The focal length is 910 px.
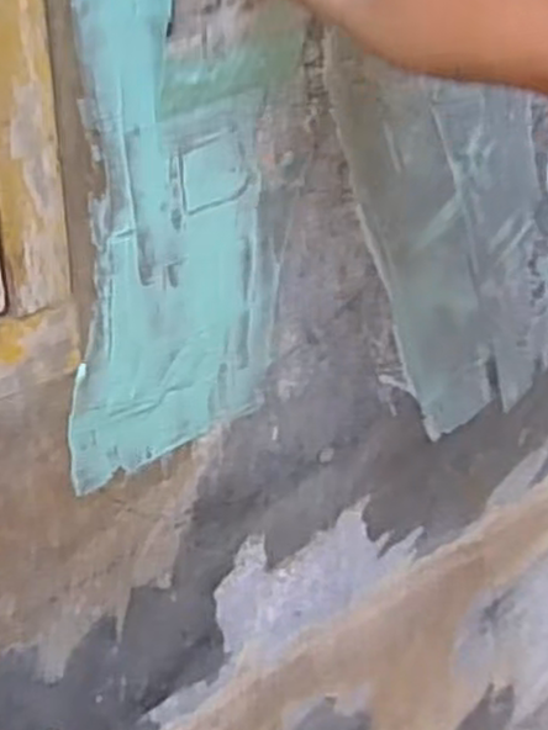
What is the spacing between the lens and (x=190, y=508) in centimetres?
53.4

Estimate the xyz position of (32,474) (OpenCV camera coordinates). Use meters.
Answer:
(-0.119, 0.052, 0.446)

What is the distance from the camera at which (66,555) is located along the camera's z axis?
48.7 centimetres

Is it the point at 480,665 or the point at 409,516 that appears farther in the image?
the point at 480,665

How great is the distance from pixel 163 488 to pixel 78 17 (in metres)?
0.264

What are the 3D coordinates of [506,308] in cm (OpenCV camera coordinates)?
(15.8, -4.1, 64.7)

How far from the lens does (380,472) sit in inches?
25.45

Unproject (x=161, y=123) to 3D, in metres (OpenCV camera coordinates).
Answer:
(-0.050, -0.108, 0.394)

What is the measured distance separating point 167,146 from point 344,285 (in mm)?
159

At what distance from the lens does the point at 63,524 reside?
0.475m

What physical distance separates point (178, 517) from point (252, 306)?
0.133 meters

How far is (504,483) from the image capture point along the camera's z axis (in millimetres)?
768

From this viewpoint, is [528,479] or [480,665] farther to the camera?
[480,665]

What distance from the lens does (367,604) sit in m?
0.722

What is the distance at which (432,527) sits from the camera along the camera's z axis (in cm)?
72.6

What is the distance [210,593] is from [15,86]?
0.355 m

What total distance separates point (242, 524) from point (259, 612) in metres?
0.087

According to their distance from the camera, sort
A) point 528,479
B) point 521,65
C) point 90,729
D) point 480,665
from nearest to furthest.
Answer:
1. point 521,65
2. point 90,729
3. point 528,479
4. point 480,665

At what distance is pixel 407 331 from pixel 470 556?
28.6 cm

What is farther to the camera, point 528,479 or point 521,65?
point 528,479

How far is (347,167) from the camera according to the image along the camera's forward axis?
47.9 centimetres

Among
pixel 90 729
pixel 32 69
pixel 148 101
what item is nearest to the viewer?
pixel 32 69

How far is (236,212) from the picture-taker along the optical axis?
1.469 ft
